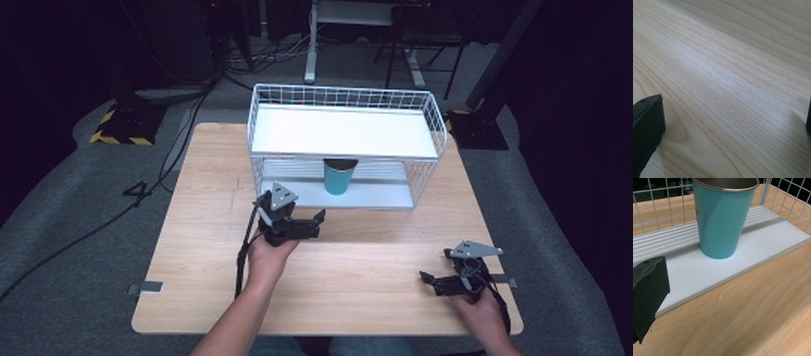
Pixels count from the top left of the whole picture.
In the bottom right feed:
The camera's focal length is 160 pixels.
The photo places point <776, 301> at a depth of 234 millimetres.
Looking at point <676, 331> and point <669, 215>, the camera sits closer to point <676, 331>.
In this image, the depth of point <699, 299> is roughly 223 millimetres.
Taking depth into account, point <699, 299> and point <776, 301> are 112 millimetres apart.
